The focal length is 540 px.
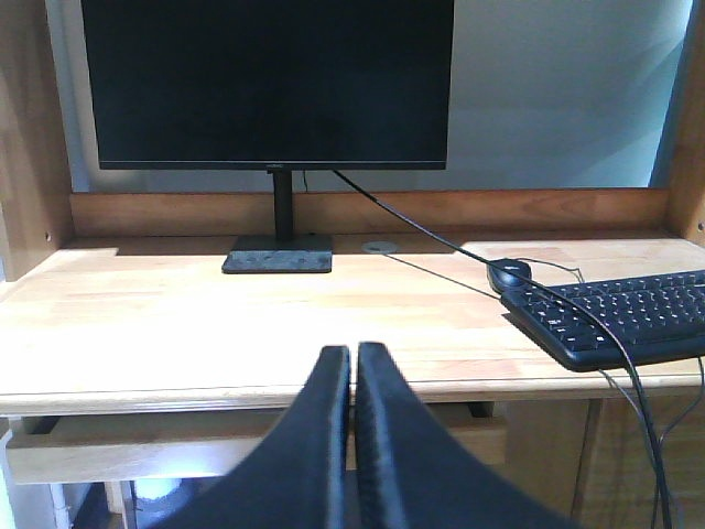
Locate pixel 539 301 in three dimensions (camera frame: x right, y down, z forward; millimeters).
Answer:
(231, 69, 689)

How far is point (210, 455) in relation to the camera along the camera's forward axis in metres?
0.587

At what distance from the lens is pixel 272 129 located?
0.855 metres

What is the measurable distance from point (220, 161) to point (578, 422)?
0.628 meters

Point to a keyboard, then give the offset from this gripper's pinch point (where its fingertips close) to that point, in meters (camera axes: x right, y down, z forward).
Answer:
(617, 314), offset (0.319, 0.053, 0.550)

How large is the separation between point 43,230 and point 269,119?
0.417 metres

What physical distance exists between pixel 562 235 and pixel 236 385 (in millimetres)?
736

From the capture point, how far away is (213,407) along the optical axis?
557 mm

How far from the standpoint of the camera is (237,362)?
60.3 centimetres

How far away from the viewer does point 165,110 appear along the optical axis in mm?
828

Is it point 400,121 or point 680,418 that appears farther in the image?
point 400,121

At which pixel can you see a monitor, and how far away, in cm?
(270, 83), 83.0 cm

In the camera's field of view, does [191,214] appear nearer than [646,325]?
No

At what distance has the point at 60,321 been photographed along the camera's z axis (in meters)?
0.686

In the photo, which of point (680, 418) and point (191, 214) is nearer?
point (680, 418)

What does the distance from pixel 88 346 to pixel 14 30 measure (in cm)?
50.9

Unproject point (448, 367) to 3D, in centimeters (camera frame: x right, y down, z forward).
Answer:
(10.2, 13.3, 60.0)

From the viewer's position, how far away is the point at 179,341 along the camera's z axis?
644 millimetres

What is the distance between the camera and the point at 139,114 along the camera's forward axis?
82.5 cm
